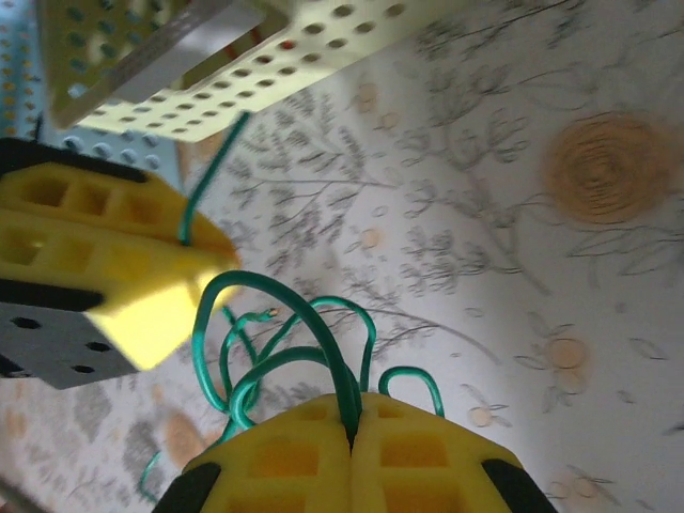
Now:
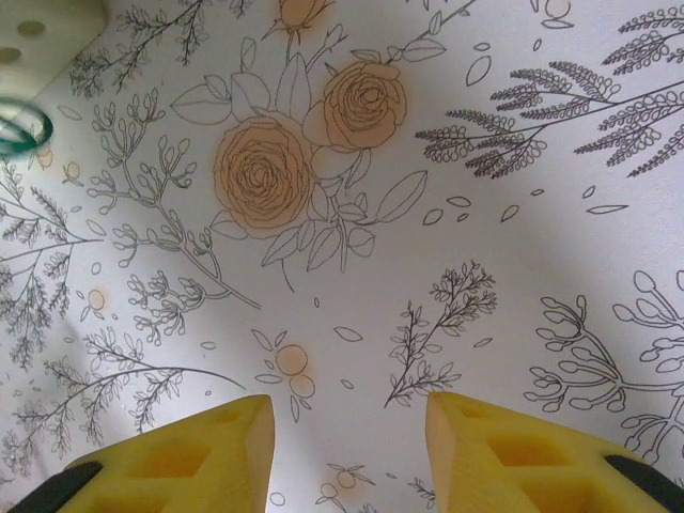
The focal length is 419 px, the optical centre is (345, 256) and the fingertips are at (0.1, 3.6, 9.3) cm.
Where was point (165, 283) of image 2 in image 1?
[448, 243]
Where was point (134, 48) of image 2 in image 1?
[498, 23]
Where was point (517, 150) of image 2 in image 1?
out of view
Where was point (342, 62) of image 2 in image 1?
out of view
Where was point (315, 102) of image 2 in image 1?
out of view
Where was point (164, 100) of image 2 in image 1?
[513, 77]
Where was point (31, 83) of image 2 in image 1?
[375, 43]
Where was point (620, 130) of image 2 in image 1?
out of view
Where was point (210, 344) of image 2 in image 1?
[476, 312]
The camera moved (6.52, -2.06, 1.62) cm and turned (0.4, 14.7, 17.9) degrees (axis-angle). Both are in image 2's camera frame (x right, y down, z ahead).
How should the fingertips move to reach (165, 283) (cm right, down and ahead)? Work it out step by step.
Match in image 1: (448, 243)
Lens distortion: small
Corrected for the turn = (448, 243) rotated by (-0.4, -14.7, -17.9) degrees = (332, 232)
Disparity in x = 332 − 165 = 167 px
Pixels from centre = 332 − 345 = -13 px
Depth = (focal length × move right − pixels from centre × move ahead) / disparity = (419 × 6.52 − (-13) × 1.62) / 167 = (2731.88 − (-21.06)) / 167 = 2752.94 / 167 = 16.5 cm
Right of the camera = (x − centre x) × depth / focal length = (165 − 345) × 16.5 / 419 = -7.1 cm
Down from the camera = (y − centre y) × depth / focal length = (283 − 256) × 16.5 / 419 = 1.1 cm
Offset = (right, down, depth) − fingertips = (-7.1, 1.1, 16.5) − (0.1, 3.6, 9.3) = (-7.2, -2.5, 7.2) cm
Between the fingers? no
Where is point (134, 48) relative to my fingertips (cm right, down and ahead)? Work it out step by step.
Match in image 1: (498, 23)
Lens distortion: small
Corrected for the turn = (498, 23) rotated by (-0.4, -14.7, -17.9) degrees = (312, 17)
Disparity in x = 312 − 134 = 178 px
Pixels from centre = 312 − 345 = -33 px
Depth = (focal length × move right − pixels from centre × move ahead) / disparity = (419 × 6.52 − (-33) × 1.62) / 178 = (2731.88 − (-53.46)) / 178 = 2785.34 / 178 = 15.6 cm
Right of the camera ≈ -8.0 cm
Down from the camera ≈ -7.8 cm
Offset = (right, down, depth) − fingertips = (-8.0, -7.8, 15.6) − (0.1, 3.6, 9.3) = (-8.1, -11.4, 6.3) cm
Between the fingers? no
